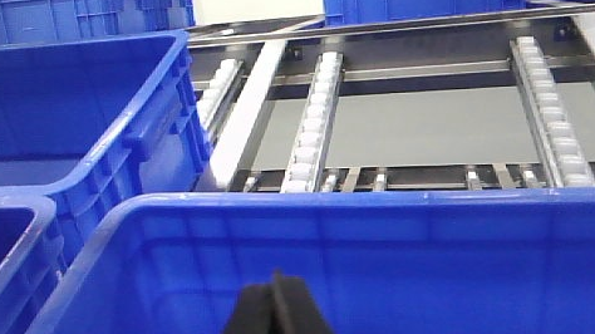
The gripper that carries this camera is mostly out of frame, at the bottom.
### What is the projected distance from the fingertips to the supply crate at 517,308 along the approach direction?
24.2 centimetres forward.

### Operator check: the supply crate at 517,308 left or right of TCP?
Right, judging by the image.

